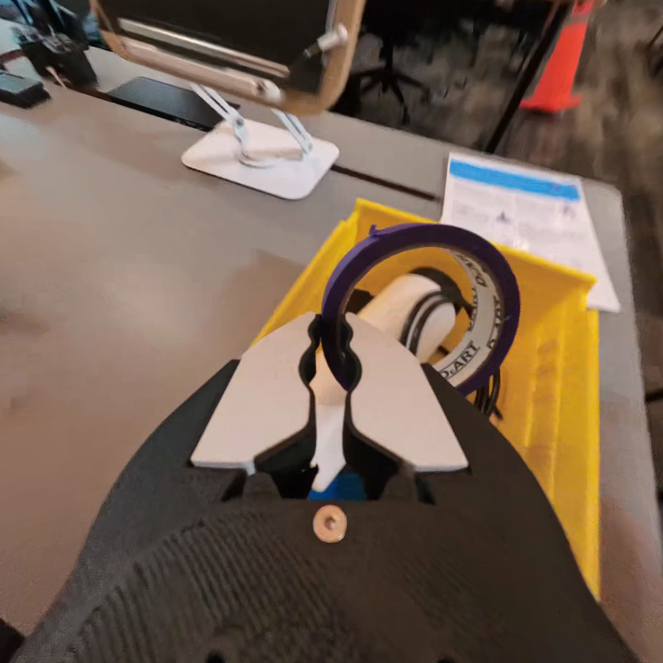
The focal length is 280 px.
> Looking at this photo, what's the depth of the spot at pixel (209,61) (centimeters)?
~29.9 centimeters
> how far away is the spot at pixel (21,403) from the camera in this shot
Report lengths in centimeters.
~25.8 centimeters
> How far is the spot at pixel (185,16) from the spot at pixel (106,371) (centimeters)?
~36.9 centimeters
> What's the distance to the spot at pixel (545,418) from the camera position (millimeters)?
~201 millimeters
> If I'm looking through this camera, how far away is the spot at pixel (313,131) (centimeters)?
~51.2 centimeters
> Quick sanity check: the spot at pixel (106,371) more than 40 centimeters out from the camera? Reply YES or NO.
NO
